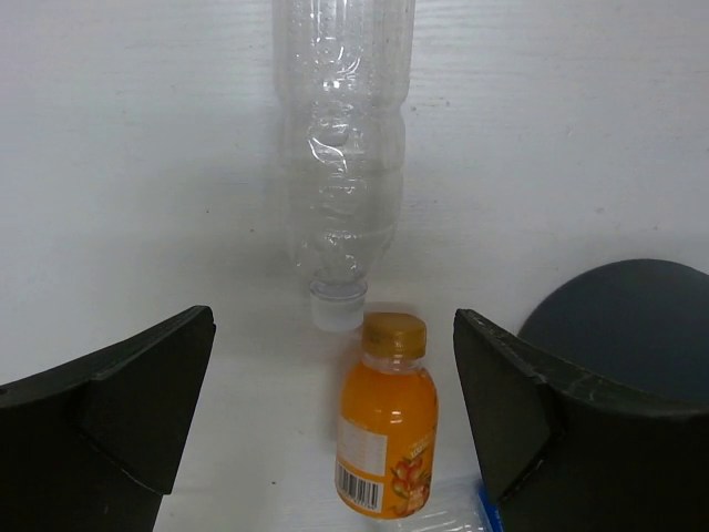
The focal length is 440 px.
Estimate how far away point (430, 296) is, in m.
0.286
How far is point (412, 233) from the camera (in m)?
0.268
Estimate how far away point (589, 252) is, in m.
0.278
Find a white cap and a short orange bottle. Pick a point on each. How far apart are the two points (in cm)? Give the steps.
White cap: at (336, 315), depth ≈ 23.7 cm
Short orange bottle: at (388, 401), depth ≈ 25.3 cm
Difference across the image ≈ 6.0 cm
Depth difference = 25.3 − 23.7 = 1.6 cm
Straight-line distance = √(difference across the image² + depth difference²) = √(6.0² + 1.6²) = 6.2 cm
